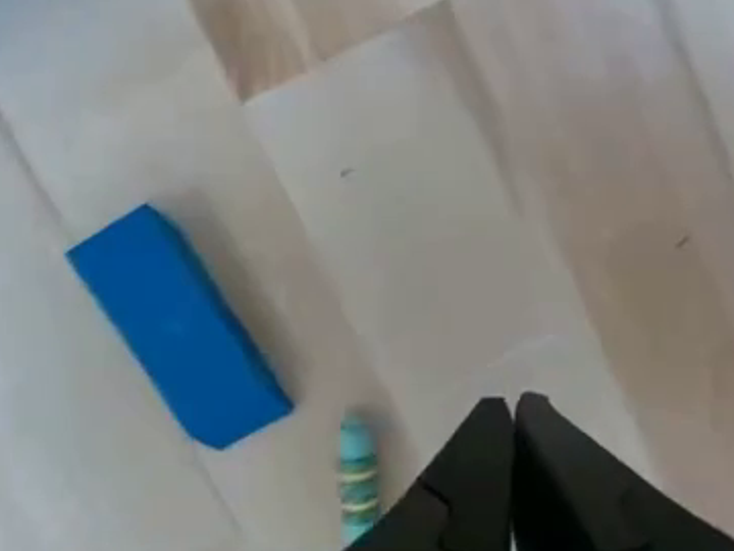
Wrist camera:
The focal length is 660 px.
> What's the z-distance of the small blue eraser at (137, 262) from the camera? Use centimetres. Digits only.
12.8
> Tell me the actual length of the small blue eraser at (137, 262). Use centimetres. Digits only.
4.9
